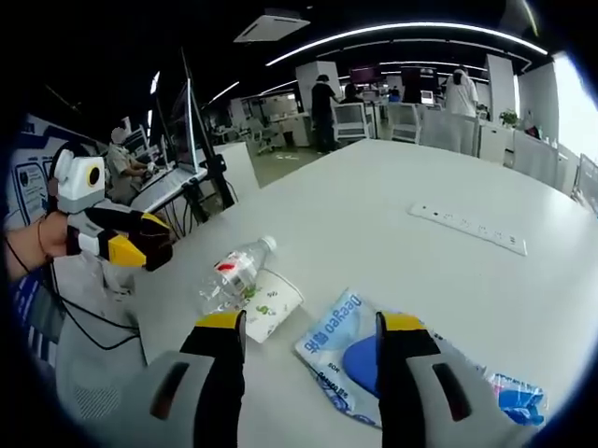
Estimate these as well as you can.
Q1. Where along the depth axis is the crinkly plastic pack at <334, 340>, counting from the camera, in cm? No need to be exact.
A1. Around 20 cm

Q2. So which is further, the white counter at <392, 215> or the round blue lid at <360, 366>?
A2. The white counter

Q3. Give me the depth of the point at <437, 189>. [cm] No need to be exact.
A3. Around 44 cm

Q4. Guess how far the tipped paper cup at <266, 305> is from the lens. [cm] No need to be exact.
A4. Around 21 cm

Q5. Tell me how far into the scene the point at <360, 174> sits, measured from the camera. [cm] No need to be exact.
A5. Around 59 cm

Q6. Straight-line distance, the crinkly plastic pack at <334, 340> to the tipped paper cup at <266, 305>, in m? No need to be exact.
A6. Around 0.09 m

